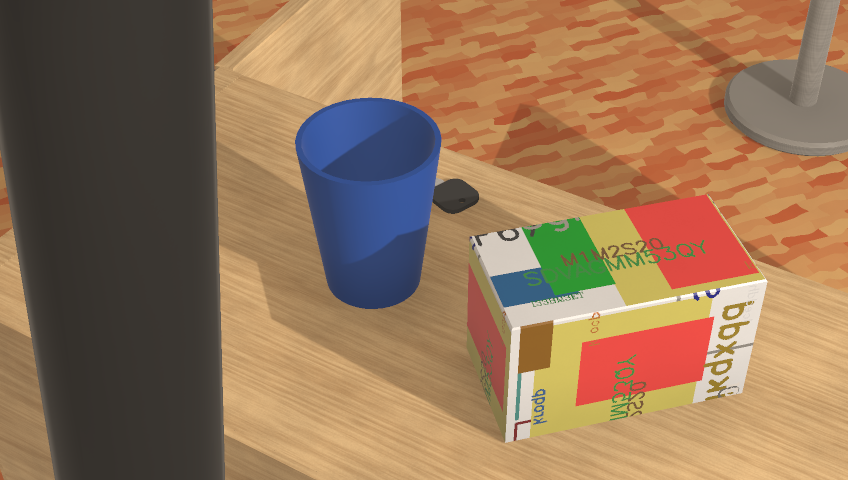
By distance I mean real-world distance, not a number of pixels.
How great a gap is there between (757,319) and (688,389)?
0.048m

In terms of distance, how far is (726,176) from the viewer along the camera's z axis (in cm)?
111.3

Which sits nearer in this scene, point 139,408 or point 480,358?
point 139,408

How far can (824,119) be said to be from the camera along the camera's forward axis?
1.150 m

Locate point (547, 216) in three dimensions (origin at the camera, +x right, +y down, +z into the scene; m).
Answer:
(0.069, -0.013, 0.733)

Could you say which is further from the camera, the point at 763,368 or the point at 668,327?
the point at 763,368

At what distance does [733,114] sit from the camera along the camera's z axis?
116.1 centimetres

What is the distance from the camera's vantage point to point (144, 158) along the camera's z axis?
29.7 centimetres

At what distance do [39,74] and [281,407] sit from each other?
0.366 m

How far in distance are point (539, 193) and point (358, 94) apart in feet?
1.013

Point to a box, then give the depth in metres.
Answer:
(610, 315), 0.571 metres

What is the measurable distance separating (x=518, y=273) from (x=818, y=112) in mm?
660

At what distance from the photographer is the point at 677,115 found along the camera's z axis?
3.870 feet

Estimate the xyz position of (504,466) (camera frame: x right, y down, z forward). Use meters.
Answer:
(0.037, 0.103, 0.600)

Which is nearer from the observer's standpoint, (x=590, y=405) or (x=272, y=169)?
(x=590, y=405)

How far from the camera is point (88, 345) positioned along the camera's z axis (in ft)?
1.096

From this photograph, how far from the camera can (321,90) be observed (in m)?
0.963

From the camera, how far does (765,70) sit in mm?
1208
